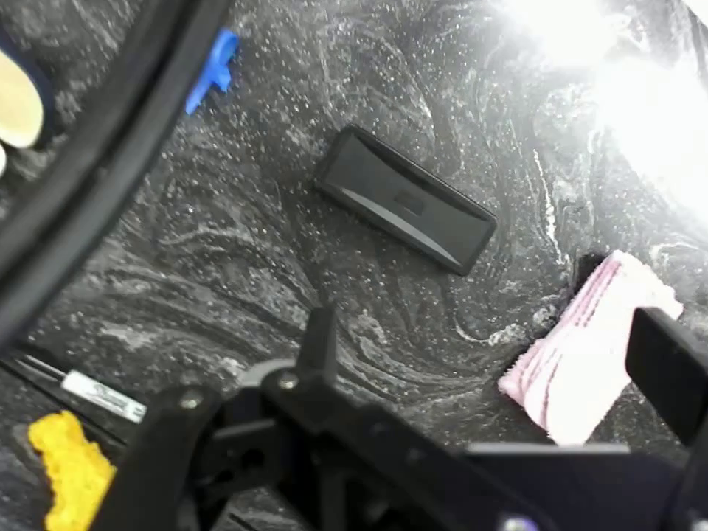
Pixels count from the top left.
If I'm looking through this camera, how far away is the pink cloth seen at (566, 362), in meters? around 0.388 meters
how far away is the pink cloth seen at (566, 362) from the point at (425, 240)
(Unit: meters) around 0.136 meters
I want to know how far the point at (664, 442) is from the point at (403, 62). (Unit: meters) around 0.373 meters
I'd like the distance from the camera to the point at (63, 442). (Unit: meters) around 0.349 meters
